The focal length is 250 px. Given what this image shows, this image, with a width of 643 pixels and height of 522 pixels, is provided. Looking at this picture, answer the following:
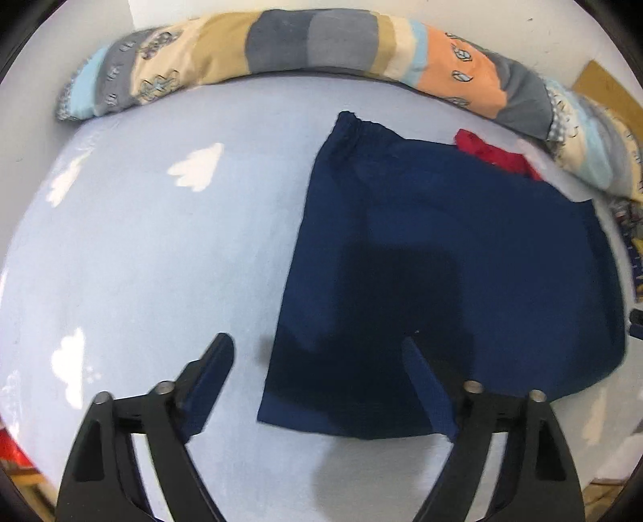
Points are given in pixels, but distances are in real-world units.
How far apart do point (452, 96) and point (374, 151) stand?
0.266 metres

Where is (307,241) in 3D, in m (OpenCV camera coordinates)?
(-0.009, -0.021, 0.186)

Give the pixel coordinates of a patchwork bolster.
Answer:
(313, 44)

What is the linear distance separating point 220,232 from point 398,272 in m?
0.163

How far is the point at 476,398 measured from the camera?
2.48 inches

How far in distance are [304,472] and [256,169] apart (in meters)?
0.295

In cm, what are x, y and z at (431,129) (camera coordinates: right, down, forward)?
(16.4, -20.6, 29.7)

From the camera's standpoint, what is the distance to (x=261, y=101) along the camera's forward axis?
1.007 ft

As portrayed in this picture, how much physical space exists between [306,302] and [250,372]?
2.93 inches

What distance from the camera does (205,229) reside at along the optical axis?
22.4 cm

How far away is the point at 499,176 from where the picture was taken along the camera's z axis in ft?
0.675

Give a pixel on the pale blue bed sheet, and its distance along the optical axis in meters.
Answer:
[152, 249], 0.214 meters

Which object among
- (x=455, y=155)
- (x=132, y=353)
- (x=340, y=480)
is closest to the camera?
(x=340, y=480)

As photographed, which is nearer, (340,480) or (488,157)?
(340,480)

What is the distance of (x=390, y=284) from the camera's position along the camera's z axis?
7.04 inches

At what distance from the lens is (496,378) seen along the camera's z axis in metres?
0.143

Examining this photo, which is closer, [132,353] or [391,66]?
[132,353]

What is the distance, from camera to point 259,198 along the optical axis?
23.8 centimetres

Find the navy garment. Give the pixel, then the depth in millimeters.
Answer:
(450,257), 184 millimeters

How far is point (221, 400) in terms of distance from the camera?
0.548 ft
